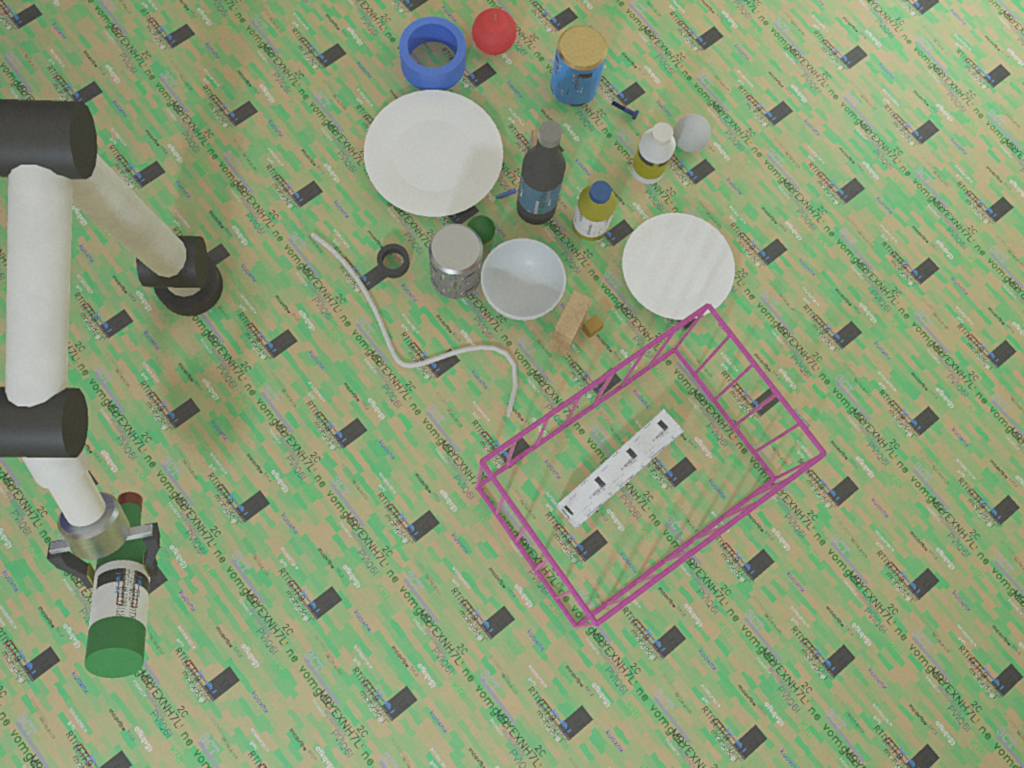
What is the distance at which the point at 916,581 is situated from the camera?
140.3 centimetres

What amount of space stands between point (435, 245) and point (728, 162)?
49.7 centimetres

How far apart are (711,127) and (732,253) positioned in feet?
0.689

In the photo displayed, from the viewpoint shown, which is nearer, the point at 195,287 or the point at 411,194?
the point at 195,287

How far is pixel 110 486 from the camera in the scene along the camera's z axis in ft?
4.500

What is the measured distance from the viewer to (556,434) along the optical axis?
142.0cm

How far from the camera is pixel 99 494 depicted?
1.071m

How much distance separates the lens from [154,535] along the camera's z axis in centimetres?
111.9

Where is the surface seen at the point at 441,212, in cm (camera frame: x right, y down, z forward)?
(-10.4, -25.4, 148.5)

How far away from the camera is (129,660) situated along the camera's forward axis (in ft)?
3.565

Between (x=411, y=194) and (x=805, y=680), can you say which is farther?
(x=411, y=194)

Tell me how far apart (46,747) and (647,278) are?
3.382 ft

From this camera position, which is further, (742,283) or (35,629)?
(742,283)

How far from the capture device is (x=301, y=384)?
1.422m

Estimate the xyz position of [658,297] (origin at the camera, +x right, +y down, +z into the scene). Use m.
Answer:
(0.216, -0.127, 1.478)

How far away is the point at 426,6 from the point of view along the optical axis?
5.201ft

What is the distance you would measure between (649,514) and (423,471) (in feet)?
1.055

